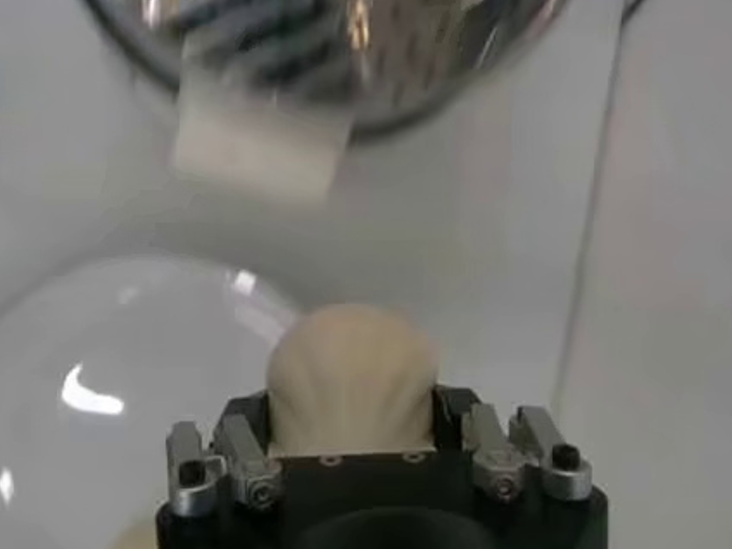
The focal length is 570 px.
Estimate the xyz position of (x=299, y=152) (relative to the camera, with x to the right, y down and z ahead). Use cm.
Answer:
(-3.5, -6.3, 29.3)

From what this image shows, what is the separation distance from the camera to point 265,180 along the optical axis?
0.293 m

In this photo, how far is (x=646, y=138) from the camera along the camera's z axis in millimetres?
532

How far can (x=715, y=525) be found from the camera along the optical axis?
0.383 m

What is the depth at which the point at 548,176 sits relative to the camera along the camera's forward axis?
564 mm

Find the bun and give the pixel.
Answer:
(349, 372)

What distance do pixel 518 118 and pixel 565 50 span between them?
87 mm

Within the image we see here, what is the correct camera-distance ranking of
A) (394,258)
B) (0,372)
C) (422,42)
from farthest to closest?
(394,258) → (0,372) → (422,42)

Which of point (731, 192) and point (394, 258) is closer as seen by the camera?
point (731, 192)

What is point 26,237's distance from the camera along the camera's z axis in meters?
0.413

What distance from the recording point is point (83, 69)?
42.5 cm

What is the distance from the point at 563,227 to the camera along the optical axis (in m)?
0.569

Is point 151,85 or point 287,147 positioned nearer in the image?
point 287,147

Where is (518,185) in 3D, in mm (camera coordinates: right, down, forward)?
(144, -85, 553)

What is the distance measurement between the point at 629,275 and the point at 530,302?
88mm

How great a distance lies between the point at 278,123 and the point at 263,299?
0.202 metres

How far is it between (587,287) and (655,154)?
13.5cm

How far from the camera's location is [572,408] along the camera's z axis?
1.801 ft
